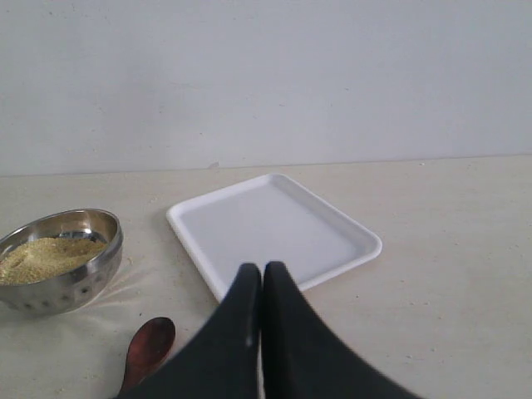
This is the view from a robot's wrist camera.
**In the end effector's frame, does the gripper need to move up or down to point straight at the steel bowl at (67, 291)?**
down

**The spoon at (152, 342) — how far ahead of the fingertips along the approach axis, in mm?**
201 millimeters

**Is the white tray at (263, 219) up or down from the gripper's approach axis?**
down

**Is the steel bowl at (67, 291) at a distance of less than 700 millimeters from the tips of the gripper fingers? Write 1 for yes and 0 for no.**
1

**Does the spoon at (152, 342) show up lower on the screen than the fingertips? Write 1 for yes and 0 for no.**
1

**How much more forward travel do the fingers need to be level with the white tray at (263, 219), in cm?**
39.8 centimeters

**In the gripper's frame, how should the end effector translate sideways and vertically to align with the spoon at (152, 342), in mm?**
left: 99 millimeters, down: 197 millimeters

